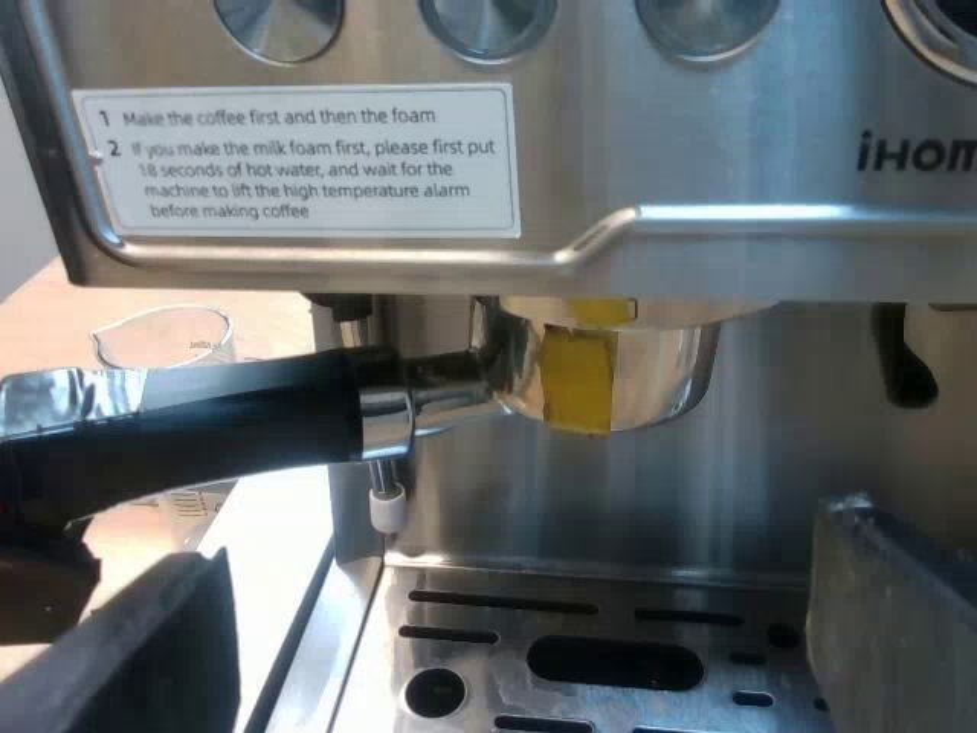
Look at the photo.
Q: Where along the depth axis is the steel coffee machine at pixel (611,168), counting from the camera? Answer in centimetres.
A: The depth is 14.5 centimetres.
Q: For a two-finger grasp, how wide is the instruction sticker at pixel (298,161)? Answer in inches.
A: About 1.0 inches across.
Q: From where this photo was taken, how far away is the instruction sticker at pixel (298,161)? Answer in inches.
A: 5.9 inches or so.
